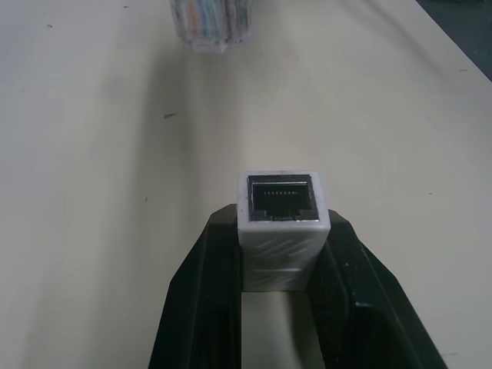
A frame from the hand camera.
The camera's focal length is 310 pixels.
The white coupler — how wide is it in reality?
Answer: 2.1 cm
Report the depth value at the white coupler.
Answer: 6.8 cm
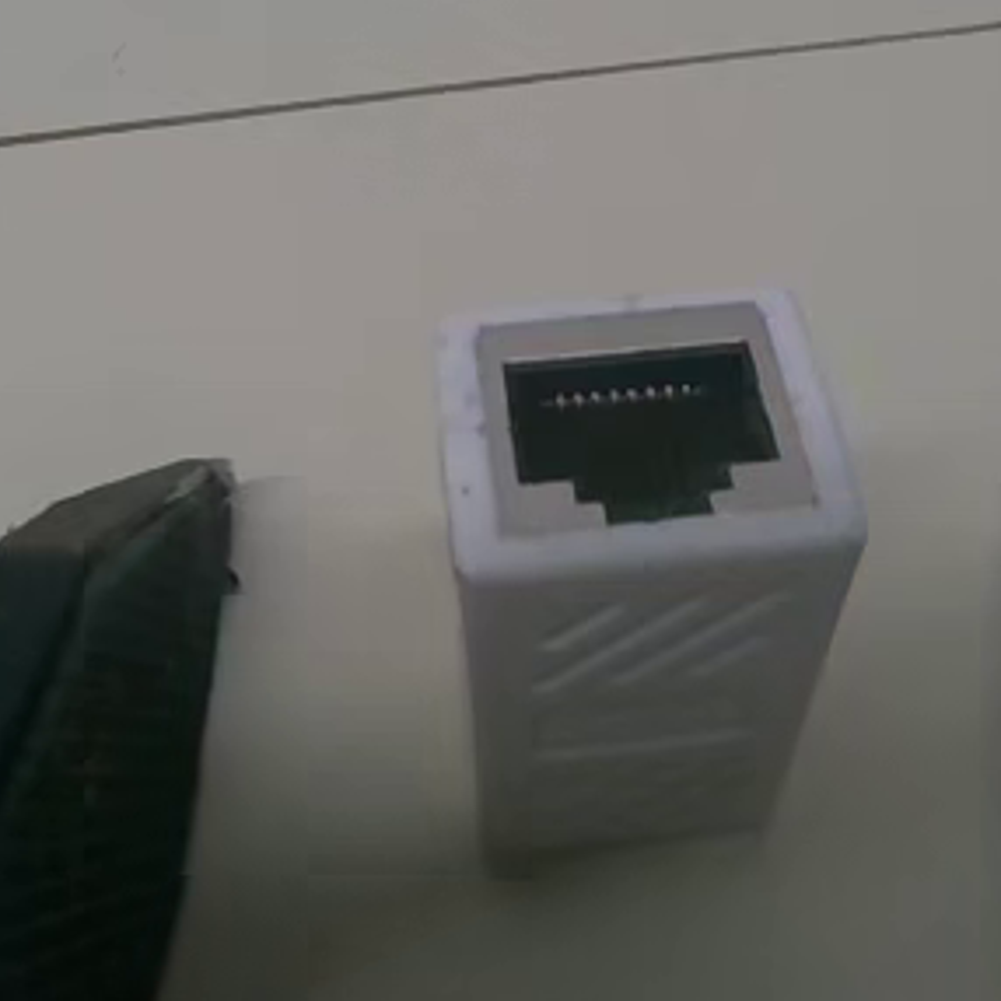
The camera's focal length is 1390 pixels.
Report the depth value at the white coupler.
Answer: 7.5 cm
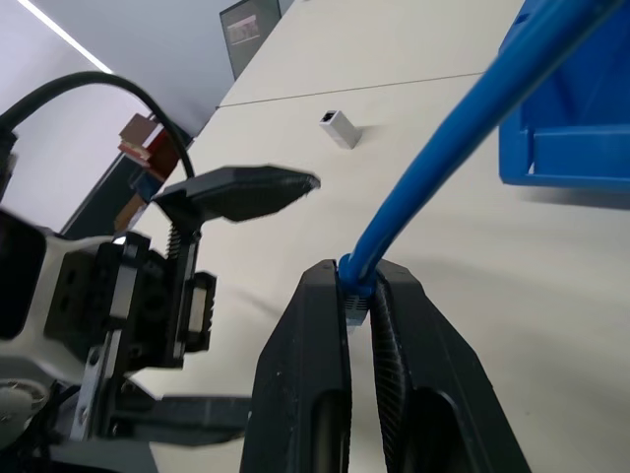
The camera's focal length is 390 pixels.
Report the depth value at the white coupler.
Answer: 33.1 cm
